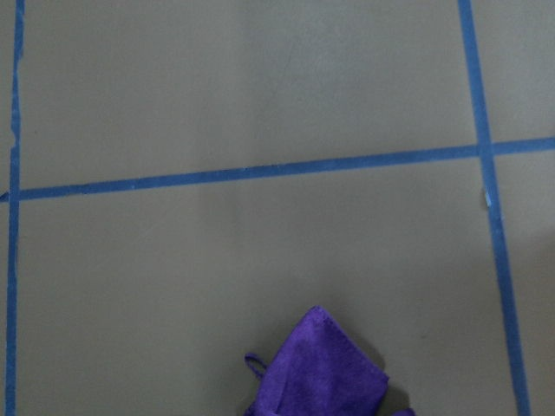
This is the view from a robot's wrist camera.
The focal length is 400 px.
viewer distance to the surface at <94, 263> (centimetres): 33.6
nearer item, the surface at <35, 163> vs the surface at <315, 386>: surface at <315, 386>
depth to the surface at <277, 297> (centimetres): 31.4
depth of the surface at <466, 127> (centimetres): 31.0
